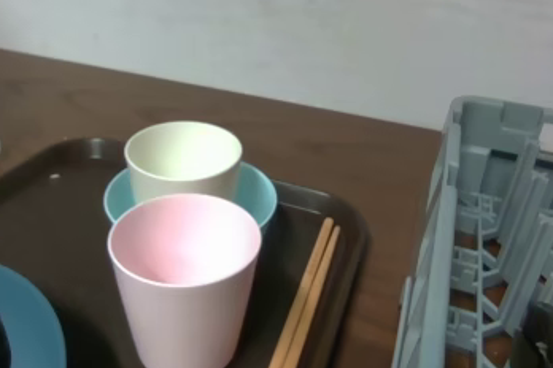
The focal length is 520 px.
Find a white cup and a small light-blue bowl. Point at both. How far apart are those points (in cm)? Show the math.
White cup: pixel (185, 153), depth ≈ 35.8 cm
Small light-blue bowl: pixel (255, 189), depth ≈ 37.9 cm
Offset in the image plane ≈ 5.5 cm
Depth offset = 37.9 - 35.8 = 2.1 cm
Total distance = √(offset in the image plane² + depth offset²) = √(5.5² + 2.1²) = 5.9 cm
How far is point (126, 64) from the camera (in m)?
0.709
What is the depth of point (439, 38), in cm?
55.6
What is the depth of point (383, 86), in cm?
60.0
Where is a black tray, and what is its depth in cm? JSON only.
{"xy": [29, 222], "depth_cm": 40.1}
